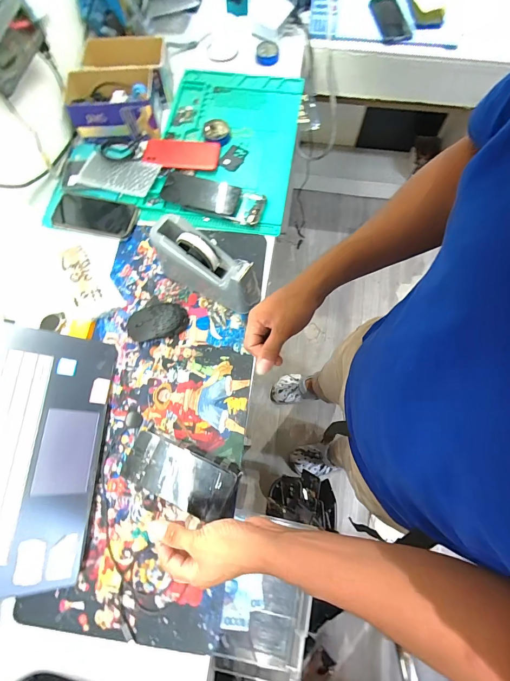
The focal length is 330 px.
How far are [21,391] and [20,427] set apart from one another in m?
0.051

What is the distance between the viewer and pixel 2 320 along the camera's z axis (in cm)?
49.2

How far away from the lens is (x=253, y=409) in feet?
4.283

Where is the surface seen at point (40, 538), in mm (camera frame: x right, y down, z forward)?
(-298, 274, 458)

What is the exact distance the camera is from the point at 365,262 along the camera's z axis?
41.7cm

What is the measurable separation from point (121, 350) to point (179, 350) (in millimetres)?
108

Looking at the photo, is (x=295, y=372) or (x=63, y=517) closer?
(x=63, y=517)

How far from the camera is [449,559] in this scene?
0.315 m

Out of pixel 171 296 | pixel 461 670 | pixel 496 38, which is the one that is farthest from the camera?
pixel 496 38

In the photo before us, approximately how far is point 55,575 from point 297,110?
1.005 meters

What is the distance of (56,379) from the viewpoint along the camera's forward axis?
0.515 m

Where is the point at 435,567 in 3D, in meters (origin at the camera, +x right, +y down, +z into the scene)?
(0.164, 0.207, 0.300)

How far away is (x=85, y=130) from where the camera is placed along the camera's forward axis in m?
0.739

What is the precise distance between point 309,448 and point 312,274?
953 millimetres

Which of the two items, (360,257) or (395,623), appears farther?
(360,257)

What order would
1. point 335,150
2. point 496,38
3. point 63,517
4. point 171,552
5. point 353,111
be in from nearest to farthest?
point 171,552
point 63,517
point 496,38
point 353,111
point 335,150

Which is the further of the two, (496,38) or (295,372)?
(295,372)

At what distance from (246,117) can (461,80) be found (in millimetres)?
663

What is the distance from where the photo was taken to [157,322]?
1.912 ft

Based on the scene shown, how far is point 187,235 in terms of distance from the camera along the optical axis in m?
0.542

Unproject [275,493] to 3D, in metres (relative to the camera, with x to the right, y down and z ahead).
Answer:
(0.061, 0.459, 0.988)

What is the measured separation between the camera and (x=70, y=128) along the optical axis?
0.734m

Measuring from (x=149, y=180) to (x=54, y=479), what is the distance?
0.587 m
